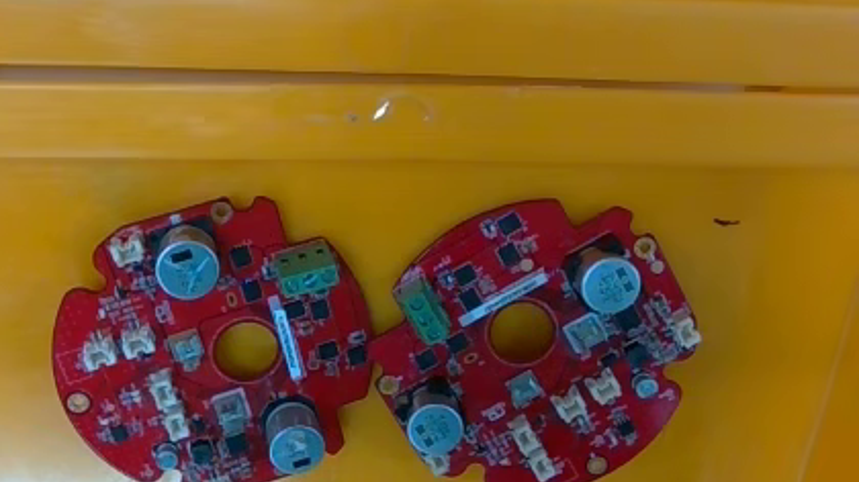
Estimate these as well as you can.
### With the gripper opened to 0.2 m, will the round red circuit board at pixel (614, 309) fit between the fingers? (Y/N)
Y

